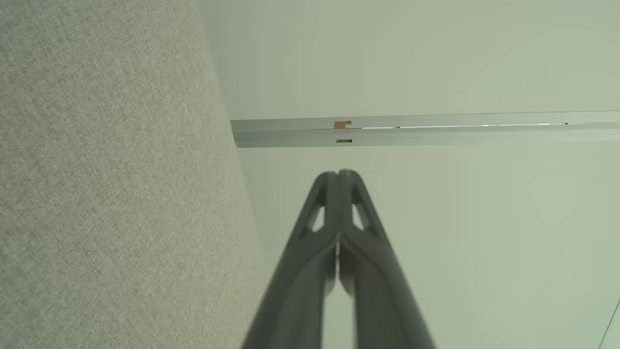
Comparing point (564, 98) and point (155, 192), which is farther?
point (564, 98)

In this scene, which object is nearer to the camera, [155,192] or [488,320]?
[155,192]

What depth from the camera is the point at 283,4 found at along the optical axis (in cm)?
64.4

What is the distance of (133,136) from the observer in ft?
0.80

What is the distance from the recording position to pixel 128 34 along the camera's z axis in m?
0.24

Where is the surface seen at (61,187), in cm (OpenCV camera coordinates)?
(-12.2, 0.6, 18.7)

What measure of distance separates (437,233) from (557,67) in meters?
0.43

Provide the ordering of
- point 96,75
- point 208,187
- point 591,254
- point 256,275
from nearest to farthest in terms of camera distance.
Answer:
point 96,75 → point 208,187 → point 256,275 → point 591,254

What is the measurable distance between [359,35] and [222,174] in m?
0.40

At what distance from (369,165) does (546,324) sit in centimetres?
68.7

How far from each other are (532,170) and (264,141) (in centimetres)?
55.8

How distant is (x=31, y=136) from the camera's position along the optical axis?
0.17 metres

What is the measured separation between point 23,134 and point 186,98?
0.16 meters

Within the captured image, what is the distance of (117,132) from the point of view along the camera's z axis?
227 mm

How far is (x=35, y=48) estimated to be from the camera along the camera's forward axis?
17.0 centimetres

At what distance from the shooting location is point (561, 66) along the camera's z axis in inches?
24.36

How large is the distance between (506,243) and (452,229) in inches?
5.15

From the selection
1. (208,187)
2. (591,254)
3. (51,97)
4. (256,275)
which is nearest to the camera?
(51,97)

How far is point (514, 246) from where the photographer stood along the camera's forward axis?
0.86 metres

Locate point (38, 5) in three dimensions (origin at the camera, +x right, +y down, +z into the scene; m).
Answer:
(-0.125, -0.078, 0.171)

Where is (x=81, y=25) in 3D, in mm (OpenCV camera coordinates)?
(-121, -79, 197)

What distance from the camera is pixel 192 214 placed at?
32.8cm
